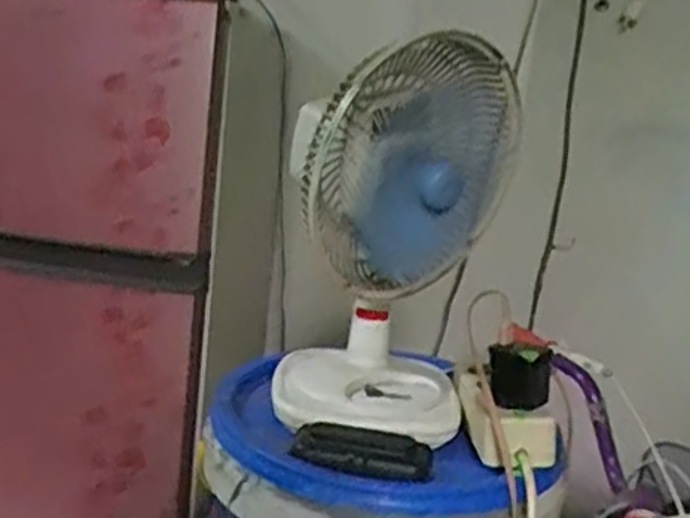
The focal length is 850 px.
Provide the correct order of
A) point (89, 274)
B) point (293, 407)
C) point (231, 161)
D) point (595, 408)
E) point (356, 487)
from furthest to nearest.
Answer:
1. point (89, 274)
2. point (231, 161)
3. point (595, 408)
4. point (293, 407)
5. point (356, 487)

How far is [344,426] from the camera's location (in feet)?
2.206

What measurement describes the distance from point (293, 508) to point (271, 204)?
0.963 m

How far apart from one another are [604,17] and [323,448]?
1.522 m

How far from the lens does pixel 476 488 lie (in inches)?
25.70

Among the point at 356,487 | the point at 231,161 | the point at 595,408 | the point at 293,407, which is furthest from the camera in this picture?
the point at 231,161

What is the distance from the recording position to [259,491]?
64.2 cm

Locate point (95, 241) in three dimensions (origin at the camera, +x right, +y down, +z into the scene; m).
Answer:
(-0.452, -0.031, 1.532)

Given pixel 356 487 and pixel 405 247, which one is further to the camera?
pixel 405 247

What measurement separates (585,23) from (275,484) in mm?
1519

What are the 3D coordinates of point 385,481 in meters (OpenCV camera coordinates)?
(0.030, 0.165, 0.634)

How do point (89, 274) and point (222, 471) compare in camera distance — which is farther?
point (89, 274)

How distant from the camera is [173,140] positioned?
134.0 cm

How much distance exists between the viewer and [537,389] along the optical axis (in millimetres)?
696

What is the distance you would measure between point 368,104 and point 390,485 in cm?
29.8

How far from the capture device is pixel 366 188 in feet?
2.307

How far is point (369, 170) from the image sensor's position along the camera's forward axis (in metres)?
0.689

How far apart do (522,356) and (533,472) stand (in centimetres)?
9.0

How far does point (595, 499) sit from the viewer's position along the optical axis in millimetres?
1131

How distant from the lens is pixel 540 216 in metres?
1.838

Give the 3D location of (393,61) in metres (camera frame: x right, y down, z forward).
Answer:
(0.039, -0.161, 0.698)

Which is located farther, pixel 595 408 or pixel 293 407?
pixel 595 408

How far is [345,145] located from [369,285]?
0.415 feet
